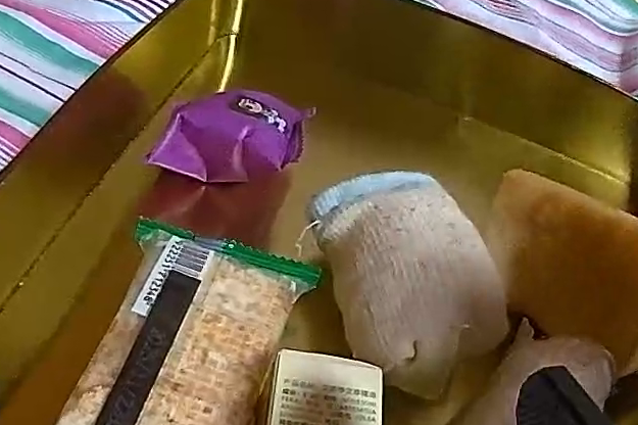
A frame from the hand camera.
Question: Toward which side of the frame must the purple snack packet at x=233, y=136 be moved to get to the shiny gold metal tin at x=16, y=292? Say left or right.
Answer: left

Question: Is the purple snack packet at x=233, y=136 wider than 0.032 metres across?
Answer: yes

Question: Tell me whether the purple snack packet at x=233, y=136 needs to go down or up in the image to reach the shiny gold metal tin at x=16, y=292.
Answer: down

